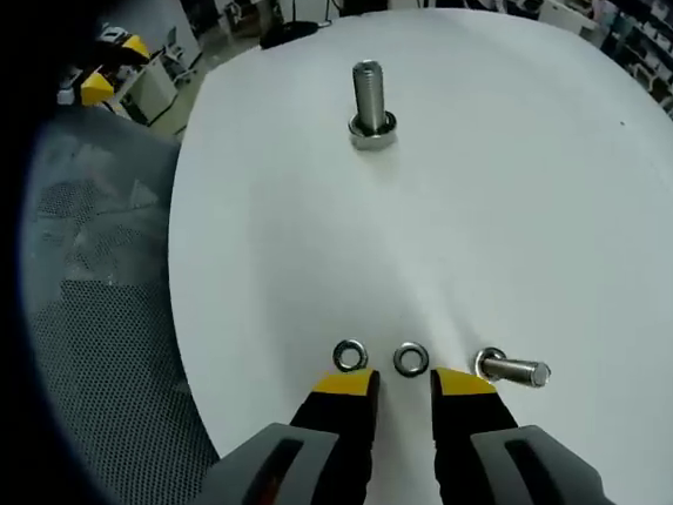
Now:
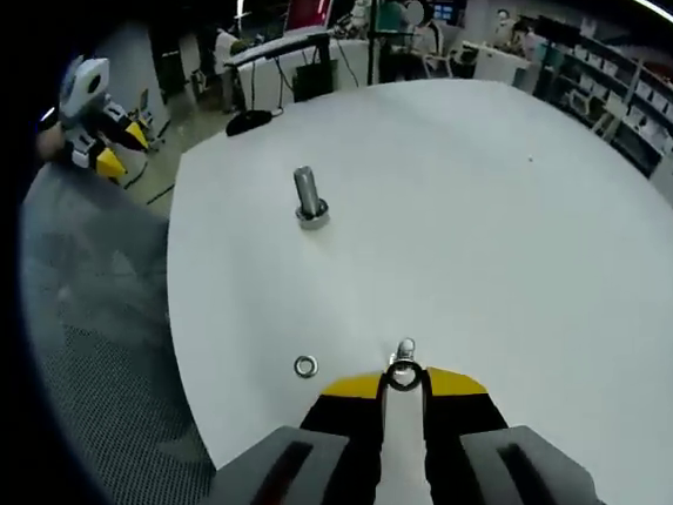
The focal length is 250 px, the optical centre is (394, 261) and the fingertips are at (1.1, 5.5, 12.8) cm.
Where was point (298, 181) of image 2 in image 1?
[359, 79]
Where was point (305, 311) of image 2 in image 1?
[355, 271]
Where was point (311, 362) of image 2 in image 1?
[358, 350]
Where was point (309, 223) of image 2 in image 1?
[367, 141]
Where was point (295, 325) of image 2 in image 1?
[339, 289]
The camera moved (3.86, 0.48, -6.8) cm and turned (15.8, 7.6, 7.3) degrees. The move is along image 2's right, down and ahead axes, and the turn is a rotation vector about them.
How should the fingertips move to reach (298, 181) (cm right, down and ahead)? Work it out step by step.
Same point in image 1: (359, 79)
Lens distortion: too large to triangulate
Depth ≈ 21.6 cm
Right of the camera ≈ -9.1 cm
Down from the camera ≈ -7.6 cm
From the fingertips = (right, down, depth) - fingertips = (-9.1, -7.6, 21.6) - (1.1, 5.5, 12.8) = (-10.2, -13.1, 8.8) cm
Would closing now pinch that exact spot? no
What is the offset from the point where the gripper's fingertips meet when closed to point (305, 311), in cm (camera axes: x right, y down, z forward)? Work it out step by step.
Same point in image 1: (355, 271)
Lens distortion: too large to triangulate
Depth ≈ 20.5 cm
Right of the camera ≈ -7.7 cm
Down from the camera ≈ 4.4 cm
From the fingertips = (right, down, depth) - fingertips = (-7.7, 4.4, 20.5) - (1.1, 5.5, 12.8) = (-8.8, -1.1, 7.7) cm
Would closing now pinch that exact spot? no
